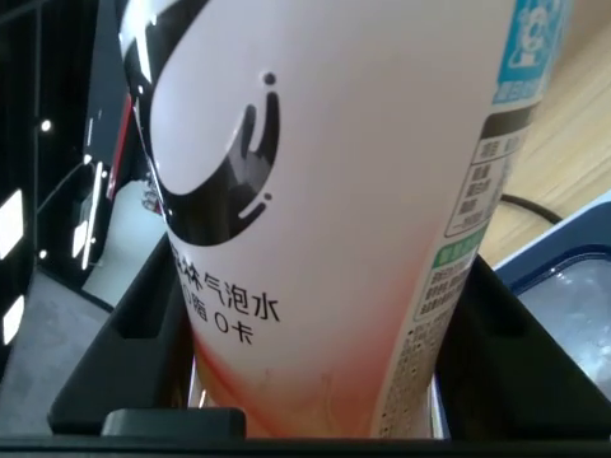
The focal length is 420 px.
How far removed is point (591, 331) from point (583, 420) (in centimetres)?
7.5

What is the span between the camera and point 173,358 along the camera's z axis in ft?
0.256

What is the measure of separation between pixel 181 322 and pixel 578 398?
7.2 cm

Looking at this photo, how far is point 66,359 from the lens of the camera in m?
0.705

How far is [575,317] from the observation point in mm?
134

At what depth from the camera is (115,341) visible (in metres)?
0.079

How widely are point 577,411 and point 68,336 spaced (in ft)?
2.538

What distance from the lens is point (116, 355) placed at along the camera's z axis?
7.6 cm

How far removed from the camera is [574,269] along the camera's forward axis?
0.140 m

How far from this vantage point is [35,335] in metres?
0.691

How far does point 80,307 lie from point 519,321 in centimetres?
70.1

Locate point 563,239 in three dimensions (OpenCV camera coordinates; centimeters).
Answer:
(8.7, 0.4, 14.7)

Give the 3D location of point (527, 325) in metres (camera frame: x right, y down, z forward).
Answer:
(0.044, 0.019, 0.085)

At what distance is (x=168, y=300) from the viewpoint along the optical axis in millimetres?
89

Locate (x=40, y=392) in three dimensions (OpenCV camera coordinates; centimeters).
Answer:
(-49.0, 30.4, 73.9)

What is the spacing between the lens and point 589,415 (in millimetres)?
67

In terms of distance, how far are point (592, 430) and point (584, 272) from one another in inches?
3.32
